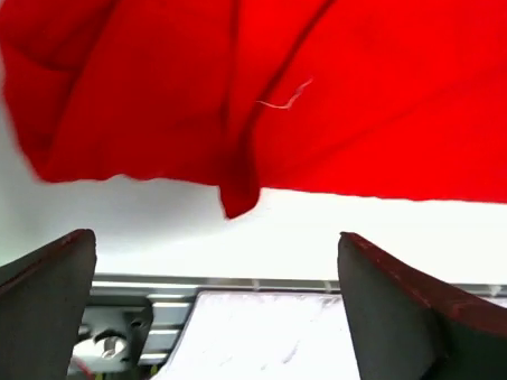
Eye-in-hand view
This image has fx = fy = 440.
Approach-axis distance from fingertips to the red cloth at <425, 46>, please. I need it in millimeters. 87 millimeters
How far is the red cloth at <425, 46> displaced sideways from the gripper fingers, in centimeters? 8.9 centimeters right
